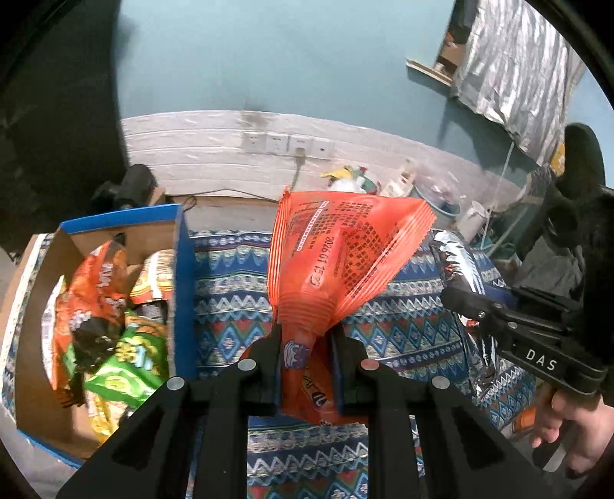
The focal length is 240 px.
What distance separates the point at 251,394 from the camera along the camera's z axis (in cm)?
6.6

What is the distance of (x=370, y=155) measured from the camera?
848 millimetres

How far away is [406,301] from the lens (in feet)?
1.239

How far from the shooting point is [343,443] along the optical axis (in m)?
0.215

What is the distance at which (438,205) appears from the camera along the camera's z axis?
0.787 meters

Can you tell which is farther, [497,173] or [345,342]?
[497,173]

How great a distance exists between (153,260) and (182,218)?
7.6 centimetres

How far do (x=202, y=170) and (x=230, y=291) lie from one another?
72.8 cm

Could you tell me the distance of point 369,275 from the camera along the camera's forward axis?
0.107 meters

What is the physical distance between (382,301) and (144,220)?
1.227 ft

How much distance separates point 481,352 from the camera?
126 mm

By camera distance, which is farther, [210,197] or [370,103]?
[210,197]

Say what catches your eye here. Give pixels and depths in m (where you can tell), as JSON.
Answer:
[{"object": "blue-edged cardboard box", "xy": [180, 276], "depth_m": 0.222}, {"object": "orange-and-black bag", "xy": [91, 295]}, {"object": "green bag", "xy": [127, 364], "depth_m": 0.136}, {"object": "crinkly orange plastic snack packet", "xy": [338, 253], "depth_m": 0.099}]

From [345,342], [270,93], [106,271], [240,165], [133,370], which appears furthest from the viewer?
[240,165]

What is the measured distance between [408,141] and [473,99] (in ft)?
1.164

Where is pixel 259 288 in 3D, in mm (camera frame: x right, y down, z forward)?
(-62, 41, 317)

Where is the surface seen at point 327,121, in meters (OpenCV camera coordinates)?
(0.079, -0.488, 0.729)

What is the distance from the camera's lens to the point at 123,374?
0.426 feet
